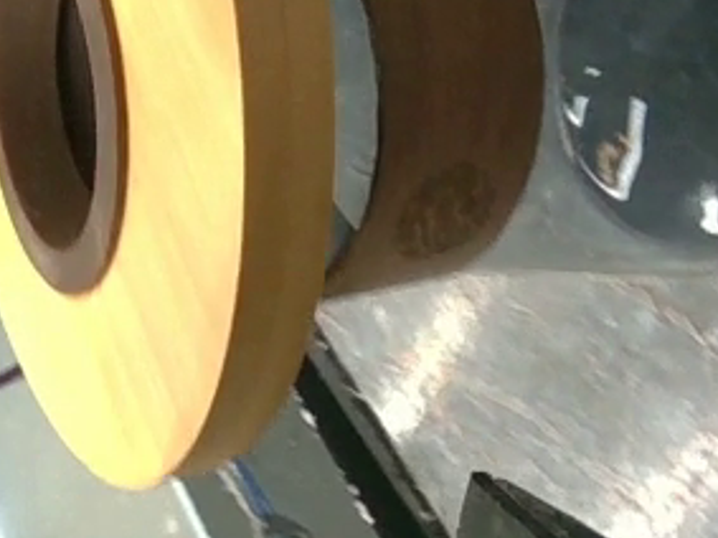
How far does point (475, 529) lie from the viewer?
0.147 m

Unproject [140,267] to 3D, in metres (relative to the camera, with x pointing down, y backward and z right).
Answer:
(0.000, -0.139, -0.028)

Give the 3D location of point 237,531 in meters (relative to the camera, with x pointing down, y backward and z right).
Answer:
(0.111, -0.453, -0.052)

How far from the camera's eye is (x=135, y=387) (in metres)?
0.147

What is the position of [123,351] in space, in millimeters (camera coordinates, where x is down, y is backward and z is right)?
(11, -150, -33)

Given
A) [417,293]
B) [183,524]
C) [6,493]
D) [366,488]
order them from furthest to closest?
[6,493]
[183,524]
[366,488]
[417,293]

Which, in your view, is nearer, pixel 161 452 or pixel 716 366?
pixel 161 452

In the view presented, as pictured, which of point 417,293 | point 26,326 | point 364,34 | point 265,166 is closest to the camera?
point 265,166

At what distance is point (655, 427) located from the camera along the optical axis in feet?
0.872

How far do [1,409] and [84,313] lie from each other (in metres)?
0.643

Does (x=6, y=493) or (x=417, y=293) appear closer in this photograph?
(x=417, y=293)

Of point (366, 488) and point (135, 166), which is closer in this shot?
point (135, 166)

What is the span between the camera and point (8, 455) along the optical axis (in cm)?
76.0

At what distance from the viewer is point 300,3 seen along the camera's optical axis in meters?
0.114

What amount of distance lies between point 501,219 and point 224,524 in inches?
12.39

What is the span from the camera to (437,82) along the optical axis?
163 millimetres

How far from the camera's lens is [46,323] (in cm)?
17.6

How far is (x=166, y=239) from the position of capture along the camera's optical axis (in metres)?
0.132

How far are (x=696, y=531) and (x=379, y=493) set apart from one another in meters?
0.135

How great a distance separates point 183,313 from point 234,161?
0.025 meters

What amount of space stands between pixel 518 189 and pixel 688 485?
113mm

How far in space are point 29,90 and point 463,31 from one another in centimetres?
7.0

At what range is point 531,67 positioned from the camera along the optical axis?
173 mm
